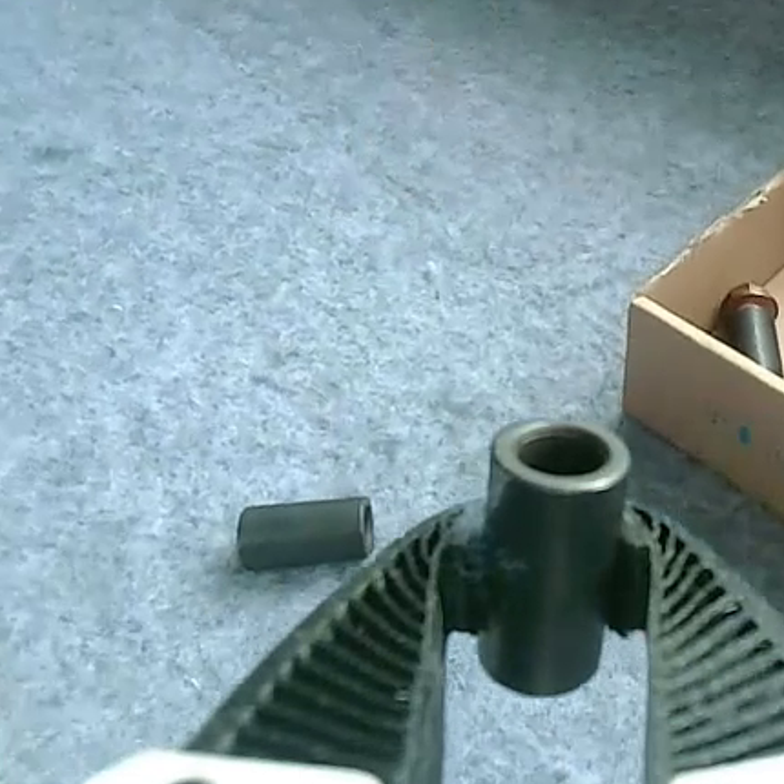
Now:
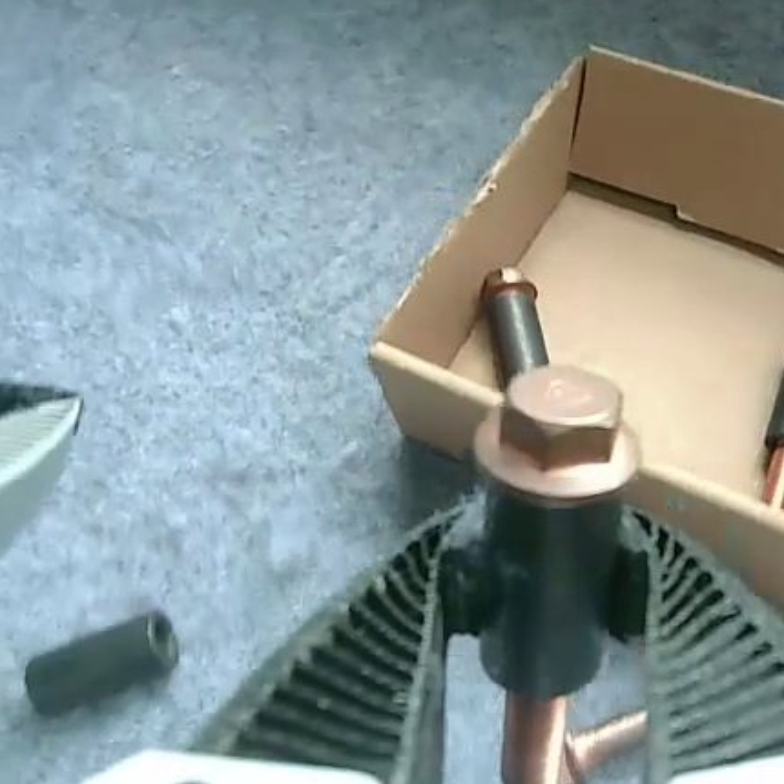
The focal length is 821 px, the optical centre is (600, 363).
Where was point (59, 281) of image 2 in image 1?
[336, 222]
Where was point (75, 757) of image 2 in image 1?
[255, 615]
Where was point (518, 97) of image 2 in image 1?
[772, 158]
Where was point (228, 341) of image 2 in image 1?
[473, 298]
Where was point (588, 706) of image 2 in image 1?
hidden
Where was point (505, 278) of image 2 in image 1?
[753, 291]
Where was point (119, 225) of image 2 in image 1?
[396, 190]
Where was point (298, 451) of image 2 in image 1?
[519, 401]
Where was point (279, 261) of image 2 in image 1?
[530, 246]
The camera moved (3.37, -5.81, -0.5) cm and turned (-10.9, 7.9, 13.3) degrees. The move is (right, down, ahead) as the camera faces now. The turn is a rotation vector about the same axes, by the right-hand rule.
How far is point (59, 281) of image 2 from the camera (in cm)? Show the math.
Same point in image 1: (336, 222)
Lens distortion: small
Corrected for the turn = (336, 222) rotated by (10.9, -7.9, -13.3) degrees = (141, 128)
Parallax in y = 128 - 281 = -153 px
Pixels from centre = 128 - 363 = -235 px
Depth = (focal length * move down - pixels from centre * move ahead) / parallax = (821 * (-5.81) - (-235) * (-0.5)) / (-153) = (-4770.01 - 117.5) / (-153) = -4887.51 / (-153) = 31.9 cm
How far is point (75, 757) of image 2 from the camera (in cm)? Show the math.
Same point in image 1: (255, 615)
Lens distortion: small
Corrected for the turn = (255, 615) rotated by (10.9, -7.9, -13.3) degrees = (187, 549)
Parallax in y = 549 - 757 = -208 px
Pixels from centre = 549 - 363 = 186 px
Depth = (focal length * move down - pixels from centre * move ahead) / parallax = (821 * (-5.81) - 186 * (-0.5)) / (-208) = (-4770.01 - (-93)) / (-208) = -4677.01 / (-208) = 22.5 cm
